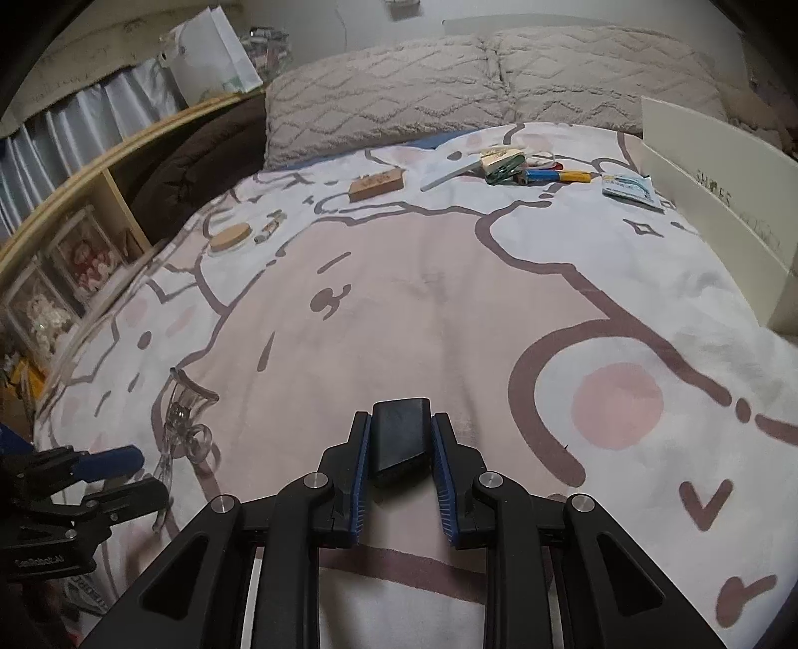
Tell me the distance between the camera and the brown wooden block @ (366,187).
36.9 centimeters

